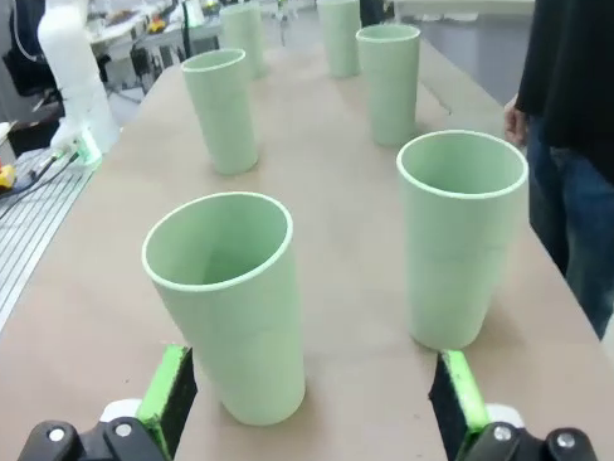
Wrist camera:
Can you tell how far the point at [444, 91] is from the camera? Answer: Roughly 3.245m.
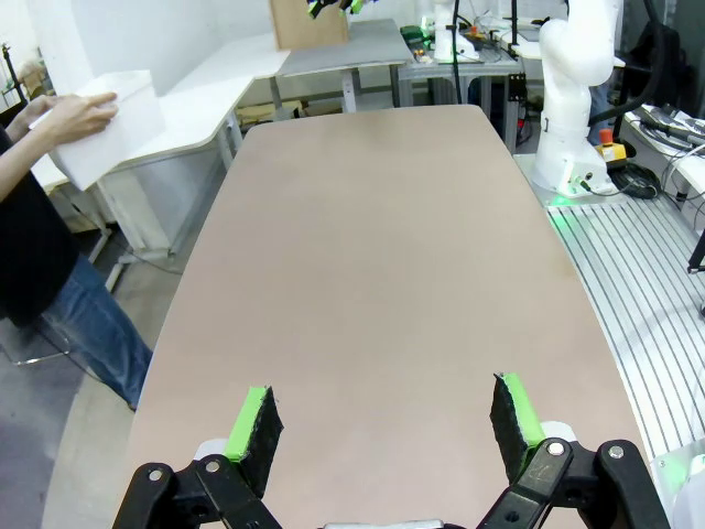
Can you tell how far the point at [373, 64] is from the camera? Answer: Roughly 1.730m.
